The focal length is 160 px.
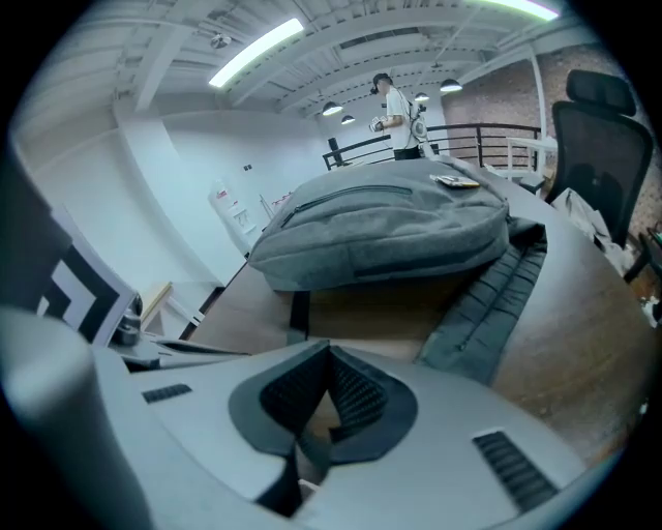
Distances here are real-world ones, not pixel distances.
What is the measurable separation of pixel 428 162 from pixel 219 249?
7.836 feet

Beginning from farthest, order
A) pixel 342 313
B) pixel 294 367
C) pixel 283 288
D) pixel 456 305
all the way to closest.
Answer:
pixel 283 288
pixel 342 313
pixel 456 305
pixel 294 367

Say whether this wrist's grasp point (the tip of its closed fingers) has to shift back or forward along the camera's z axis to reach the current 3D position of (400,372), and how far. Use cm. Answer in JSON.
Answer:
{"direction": "back", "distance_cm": 4.4}

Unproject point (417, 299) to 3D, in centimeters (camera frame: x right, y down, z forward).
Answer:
(10.5, 4.5, 17.1)

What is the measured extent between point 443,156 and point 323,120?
541.4cm

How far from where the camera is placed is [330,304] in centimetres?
21.5

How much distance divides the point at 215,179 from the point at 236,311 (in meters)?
2.711

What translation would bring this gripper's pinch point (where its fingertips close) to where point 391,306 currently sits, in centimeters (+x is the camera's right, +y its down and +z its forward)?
(8.2, 0.1, 7.2)

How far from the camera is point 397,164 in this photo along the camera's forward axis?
0.265 m

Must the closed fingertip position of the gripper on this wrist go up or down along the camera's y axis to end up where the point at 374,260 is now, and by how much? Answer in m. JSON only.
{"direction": "up", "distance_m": 0.056}

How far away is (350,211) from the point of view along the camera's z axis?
187 millimetres

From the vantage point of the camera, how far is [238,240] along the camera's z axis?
7.319 ft

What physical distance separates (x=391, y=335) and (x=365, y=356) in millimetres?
87

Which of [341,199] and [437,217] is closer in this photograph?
[437,217]

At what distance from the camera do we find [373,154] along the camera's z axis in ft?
10.900

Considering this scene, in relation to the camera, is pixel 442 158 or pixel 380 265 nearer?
pixel 380 265

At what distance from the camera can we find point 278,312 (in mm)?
244

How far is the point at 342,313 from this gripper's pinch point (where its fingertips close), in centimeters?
9.6

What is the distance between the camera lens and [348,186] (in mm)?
220

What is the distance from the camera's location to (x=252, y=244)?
7.575ft

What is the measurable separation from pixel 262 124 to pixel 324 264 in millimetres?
4358

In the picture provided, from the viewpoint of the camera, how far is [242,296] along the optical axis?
31.4 centimetres

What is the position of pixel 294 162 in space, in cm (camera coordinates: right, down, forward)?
(-97.2, -269.0, 363.4)

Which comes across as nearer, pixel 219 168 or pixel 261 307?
pixel 261 307

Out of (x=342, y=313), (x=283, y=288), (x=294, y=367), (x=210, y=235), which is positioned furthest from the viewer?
(x=210, y=235)

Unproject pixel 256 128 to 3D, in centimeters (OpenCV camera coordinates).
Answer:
(-164.2, -294.9, 256.2)

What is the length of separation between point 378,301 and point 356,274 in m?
0.048
